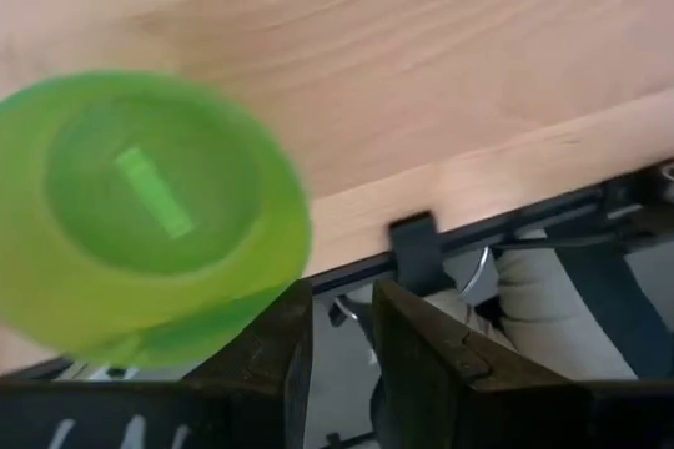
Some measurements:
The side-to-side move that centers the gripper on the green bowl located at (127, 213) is 0.088 m to the left.
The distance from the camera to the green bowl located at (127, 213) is 0.177 m.
